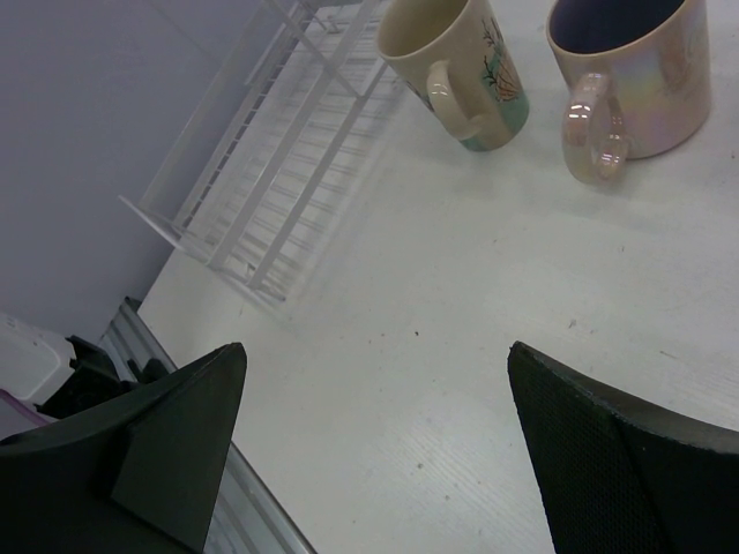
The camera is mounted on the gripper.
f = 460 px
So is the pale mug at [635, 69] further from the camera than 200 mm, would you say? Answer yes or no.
yes
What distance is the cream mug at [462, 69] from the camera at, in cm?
Approximately 34.8 cm.
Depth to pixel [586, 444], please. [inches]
I'd estimate 3.6 in.
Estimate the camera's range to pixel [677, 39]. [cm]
Approximately 25.7 cm.
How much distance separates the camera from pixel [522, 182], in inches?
Looks like 15.7 in.
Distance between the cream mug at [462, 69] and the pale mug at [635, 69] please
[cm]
About 12.5 cm.
